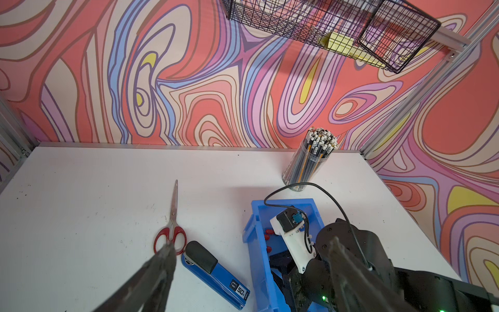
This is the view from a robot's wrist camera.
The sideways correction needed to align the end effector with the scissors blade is 19.7cm left.
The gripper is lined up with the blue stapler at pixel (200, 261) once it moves 9.1cm left and 21.9cm down.
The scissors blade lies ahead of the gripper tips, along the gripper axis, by 31.0cm.
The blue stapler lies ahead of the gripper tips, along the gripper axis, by 13.7cm.
